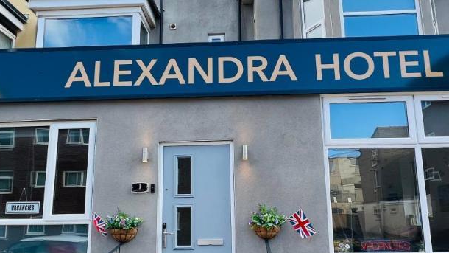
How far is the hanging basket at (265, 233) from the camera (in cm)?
533.2
